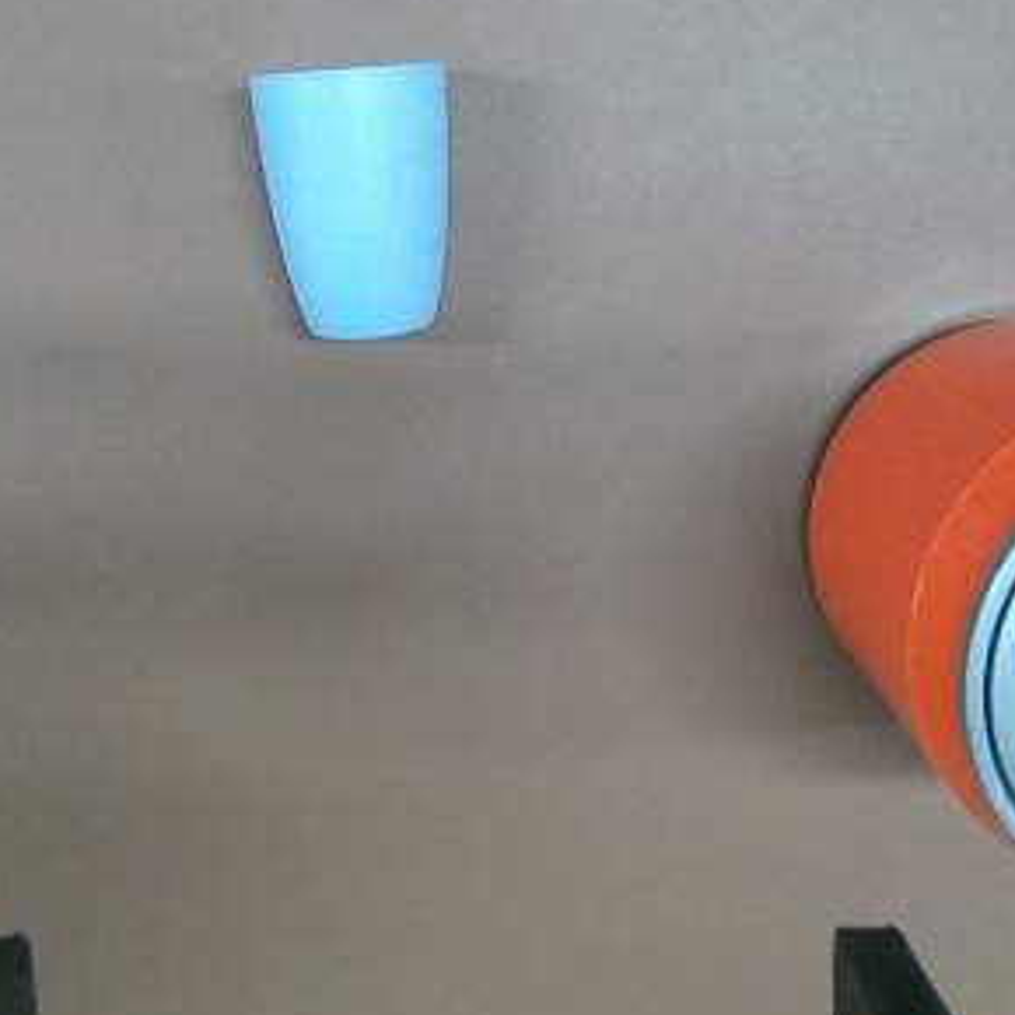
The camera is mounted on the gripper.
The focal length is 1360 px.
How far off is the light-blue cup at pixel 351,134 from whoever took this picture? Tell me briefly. The light-blue cup at pixel 351,134 appears at a camera distance of 50.7 centimeters.
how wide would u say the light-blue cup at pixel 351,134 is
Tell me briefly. Side to side, the width of the light-blue cup at pixel 351,134 is about 6.9 centimeters.
